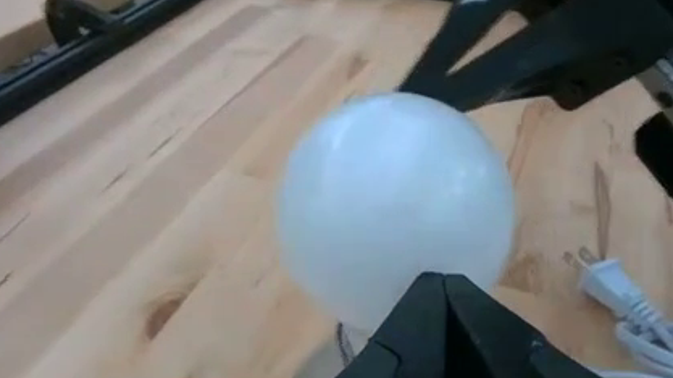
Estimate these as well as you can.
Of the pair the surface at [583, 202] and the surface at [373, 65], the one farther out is the surface at [373, 65].
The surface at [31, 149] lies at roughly 15.8 inches from the camera.
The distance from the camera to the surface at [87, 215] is 13.5 inches.
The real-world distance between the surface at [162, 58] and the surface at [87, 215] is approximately 8.1 inches.
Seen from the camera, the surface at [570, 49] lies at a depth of 5.9 inches.
